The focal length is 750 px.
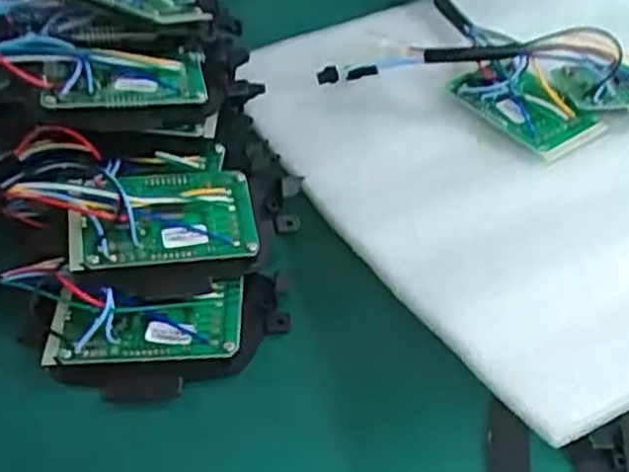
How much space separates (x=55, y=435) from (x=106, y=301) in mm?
58

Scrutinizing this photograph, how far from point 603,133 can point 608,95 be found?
0.027 meters

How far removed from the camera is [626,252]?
315 millimetres

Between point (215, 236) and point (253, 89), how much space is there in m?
0.098

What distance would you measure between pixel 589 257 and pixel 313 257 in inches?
4.71

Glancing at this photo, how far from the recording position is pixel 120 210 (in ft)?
1.084

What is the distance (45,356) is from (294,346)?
0.105 meters

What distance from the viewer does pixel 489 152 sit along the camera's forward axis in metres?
0.382

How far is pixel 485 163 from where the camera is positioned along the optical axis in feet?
1.233

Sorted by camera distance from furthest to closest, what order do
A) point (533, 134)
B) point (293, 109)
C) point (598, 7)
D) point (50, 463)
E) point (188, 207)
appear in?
point (598, 7), point (293, 109), point (533, 134), point (188, 207), point (50, 463)

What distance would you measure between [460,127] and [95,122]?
0.609ft

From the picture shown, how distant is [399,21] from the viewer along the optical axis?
46.7 cm

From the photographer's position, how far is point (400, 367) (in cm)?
30.7

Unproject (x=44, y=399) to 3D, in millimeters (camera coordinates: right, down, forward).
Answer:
(-113, 69, 318)

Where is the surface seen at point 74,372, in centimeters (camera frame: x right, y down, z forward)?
(-10.1, 5.8, 32.0)

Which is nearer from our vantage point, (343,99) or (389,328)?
(389,328)

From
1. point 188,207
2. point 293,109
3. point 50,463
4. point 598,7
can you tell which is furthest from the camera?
point 598,7

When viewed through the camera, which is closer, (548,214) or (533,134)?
(548,214)

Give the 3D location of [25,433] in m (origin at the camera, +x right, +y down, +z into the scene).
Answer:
(-0.119, 0.082, 0.313)

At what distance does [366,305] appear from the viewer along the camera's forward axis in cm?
32.3

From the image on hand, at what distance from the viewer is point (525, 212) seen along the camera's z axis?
339mm

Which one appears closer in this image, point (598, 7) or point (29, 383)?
point (29, 383)

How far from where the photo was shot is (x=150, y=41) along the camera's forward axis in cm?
41.4
